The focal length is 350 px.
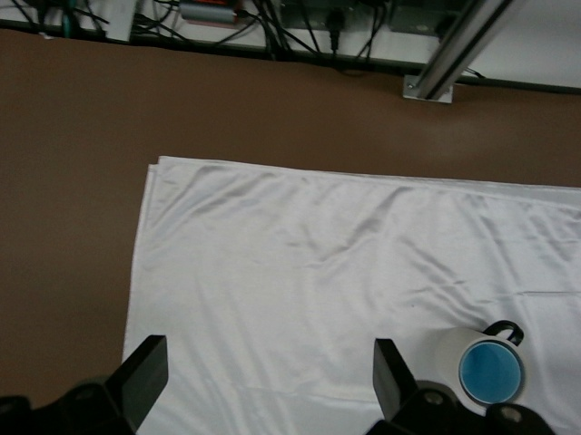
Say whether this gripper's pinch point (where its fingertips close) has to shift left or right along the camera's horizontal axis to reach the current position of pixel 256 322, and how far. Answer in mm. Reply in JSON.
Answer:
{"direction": "left", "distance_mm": 47}

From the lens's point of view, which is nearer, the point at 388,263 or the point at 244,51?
the point at 388,263

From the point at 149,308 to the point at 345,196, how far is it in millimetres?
357

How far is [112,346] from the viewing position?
21.38 inches

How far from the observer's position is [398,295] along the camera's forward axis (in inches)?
21.50

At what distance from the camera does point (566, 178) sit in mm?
566

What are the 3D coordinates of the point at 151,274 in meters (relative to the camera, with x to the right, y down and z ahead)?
(-0.225, 0.084, 0.555)

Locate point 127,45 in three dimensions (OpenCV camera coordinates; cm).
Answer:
(-29.3, -31.1, 61.7)

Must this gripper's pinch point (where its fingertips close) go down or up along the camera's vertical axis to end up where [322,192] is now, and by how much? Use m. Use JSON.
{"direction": "up", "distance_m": 0.109}

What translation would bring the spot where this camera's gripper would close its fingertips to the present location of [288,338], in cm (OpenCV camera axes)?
(0.3, 11.8, 37.6)

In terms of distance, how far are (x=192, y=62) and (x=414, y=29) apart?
385mm

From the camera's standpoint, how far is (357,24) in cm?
60.1

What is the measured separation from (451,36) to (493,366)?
1.430ft

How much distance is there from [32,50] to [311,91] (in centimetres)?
49.2

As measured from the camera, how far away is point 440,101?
582 millimetres

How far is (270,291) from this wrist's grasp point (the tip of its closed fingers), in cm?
38.9

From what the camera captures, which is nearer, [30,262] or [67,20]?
[30,262]

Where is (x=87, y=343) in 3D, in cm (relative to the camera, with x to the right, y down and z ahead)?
(-32.1, 19.1, 54.4)

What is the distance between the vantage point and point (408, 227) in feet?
1.832

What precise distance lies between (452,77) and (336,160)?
0.205m

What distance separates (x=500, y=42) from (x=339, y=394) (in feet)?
2.099

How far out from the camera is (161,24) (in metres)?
0.619

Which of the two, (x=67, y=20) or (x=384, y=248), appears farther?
(x=67, y=20)

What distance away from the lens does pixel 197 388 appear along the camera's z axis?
534 mm

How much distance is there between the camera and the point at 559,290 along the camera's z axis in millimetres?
544
